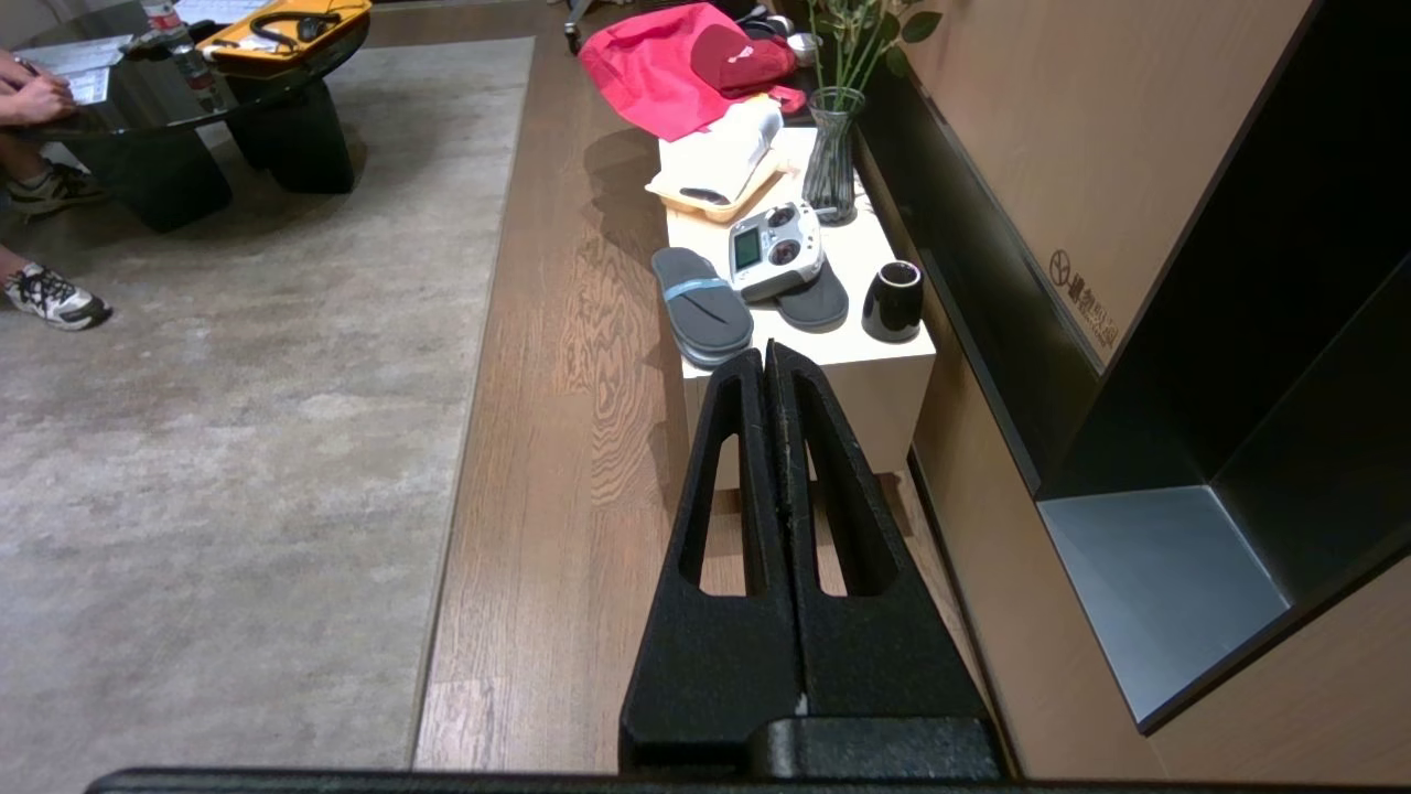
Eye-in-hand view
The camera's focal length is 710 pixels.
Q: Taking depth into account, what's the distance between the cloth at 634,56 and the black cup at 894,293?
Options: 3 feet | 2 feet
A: 3 feet
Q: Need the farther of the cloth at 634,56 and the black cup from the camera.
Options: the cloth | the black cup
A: the cloth
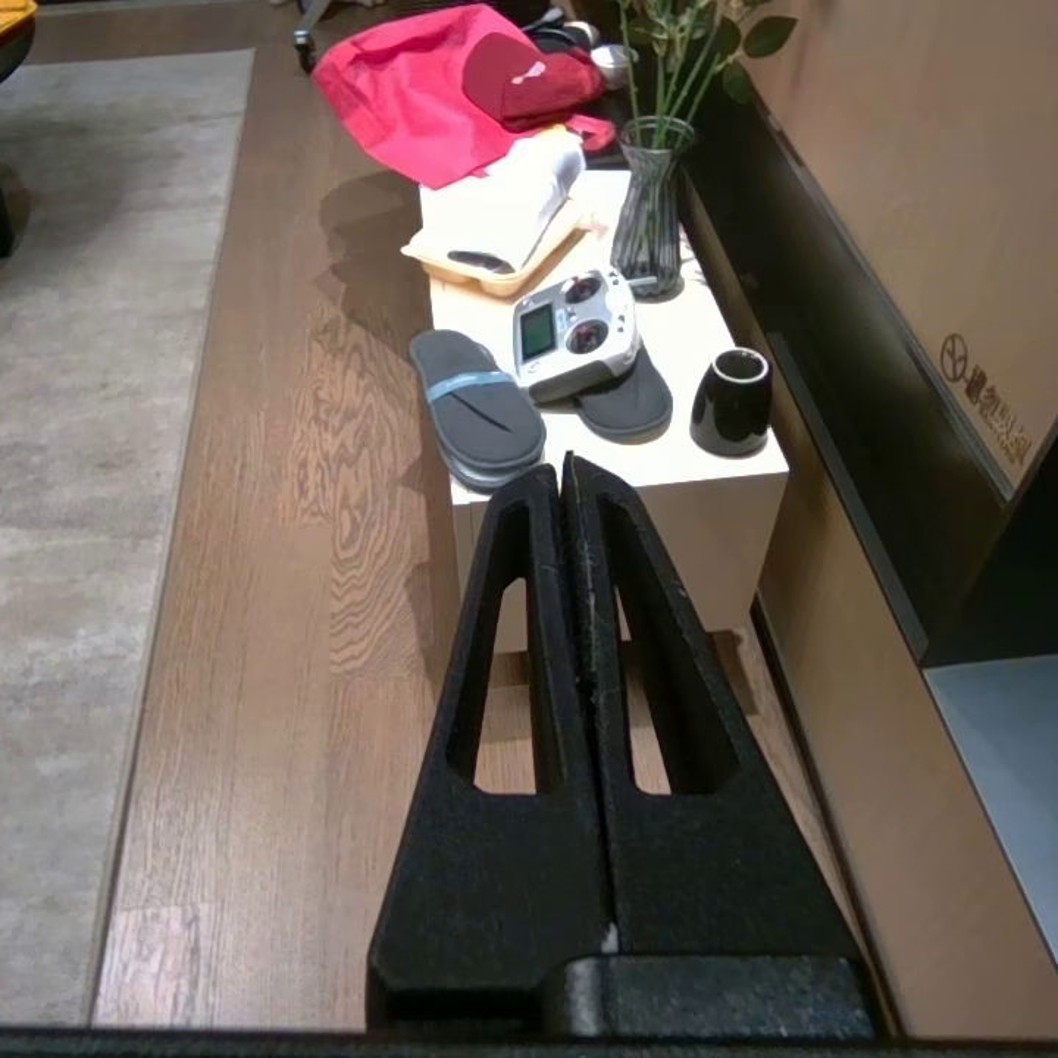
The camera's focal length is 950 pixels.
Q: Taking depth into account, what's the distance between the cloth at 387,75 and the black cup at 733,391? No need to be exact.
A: 3 feet.
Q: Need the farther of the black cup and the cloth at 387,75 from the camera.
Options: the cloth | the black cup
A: the cloth
